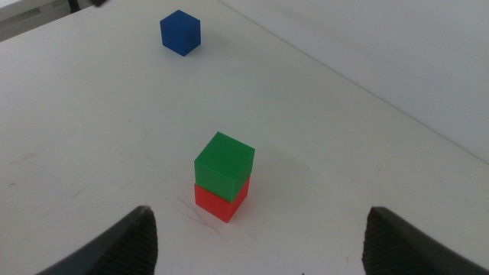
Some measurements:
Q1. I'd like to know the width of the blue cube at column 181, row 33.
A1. about 7.9 cm

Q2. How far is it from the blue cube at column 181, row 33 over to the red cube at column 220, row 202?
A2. about 32.1 cm

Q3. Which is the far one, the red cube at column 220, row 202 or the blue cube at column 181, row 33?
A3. the blue cube

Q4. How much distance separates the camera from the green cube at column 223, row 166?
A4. about 37.8 cm

